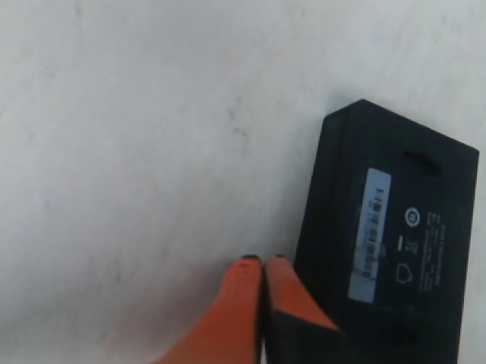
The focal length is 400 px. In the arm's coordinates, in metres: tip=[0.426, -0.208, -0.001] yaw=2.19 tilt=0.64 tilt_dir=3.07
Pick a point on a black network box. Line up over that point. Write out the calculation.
Black network box: pixel (383, 248)
Where the gripper would land: (253, 280)
Offset right in the picture ≈ 0.032 m
Offset up in the picture ≈ 0.010 m
Picture right, in the arm's axes = (cos(yaw), sin(yaw)) = (cos(2.19), sin(2.19)) = (-0.580, 0.814)
Picture up, in the arm's axes = (-sin(yaw), cos(yaw)) = (-0.814, -0.580)
Move = offset right × picture right + offset up × picture up = 0.032 × (-0.580, 0.814) + 0.010 × (-0.814, -0.580) = (-0.027, 0.020) m
Goal = tip + move = (0.426, -0.208) + (-0.027, 0.020) = (0.399, -0.188) m
Distance to move = √((-0.027)² + 0.020²) = 0.034 m
Lined up before moving (within 0.02 m)? 0.034 ≥ 0.02, so no
